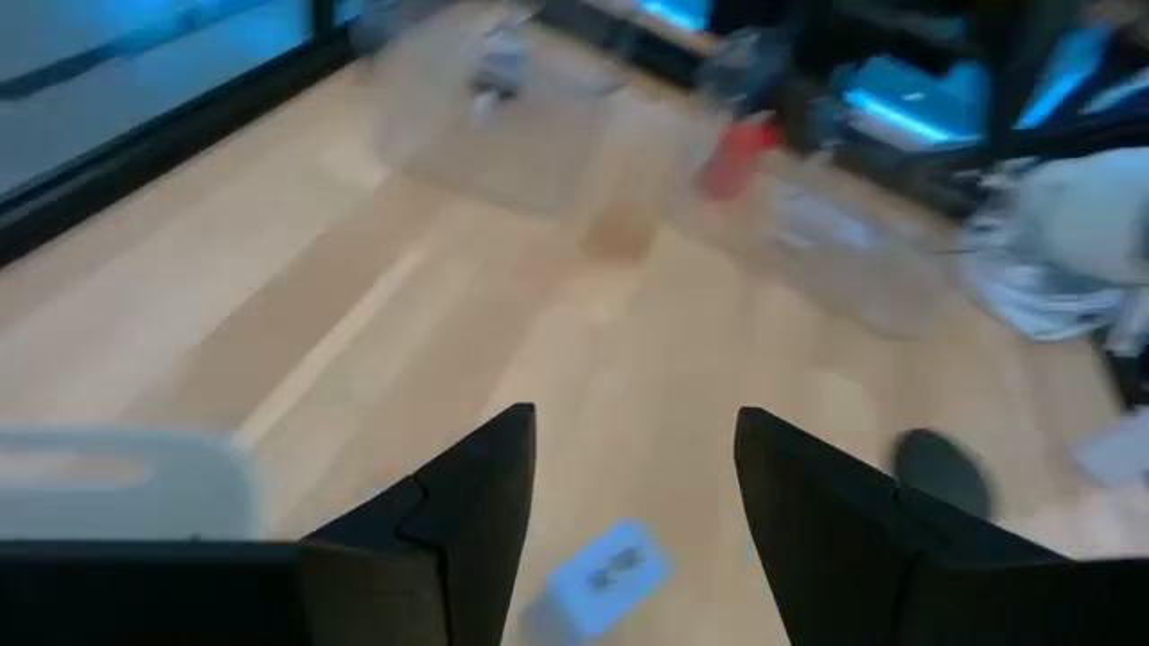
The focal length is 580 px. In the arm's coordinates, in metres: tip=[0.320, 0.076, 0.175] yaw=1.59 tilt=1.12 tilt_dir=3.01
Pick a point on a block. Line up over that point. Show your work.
Block: pixel (613, 575)
Spot straight below the gripper: below the image
Offset right in the image ≈ 0.042 m
Offset up in the image ≈ 0.020 m
Image right, in the arm's axes = (cos(yaw), sin(yaw)) = (cos(1.59), sin(1.59)) = (-0.019, 1.000)
Image up, in the arm's axes = (-sin(yaw), cos(yaw)) = (-1.000, -0.019)
Move = offset right * image right + offset up * image up = 0.042 * (-0.019, 1.000) + 0.020 * (-1.000, -0.019) = (-0.021, 0.042) m
New position = tip + move = (0.320, 0.076) + (-0.021, 0.042) = (0.299, 0.118) m
Distance to move = sqrt((-0.021)^2 + 0.042^2) = 0.047 m
Lined up already (within 0.02 m)? 0.047 >= 0.02, so no
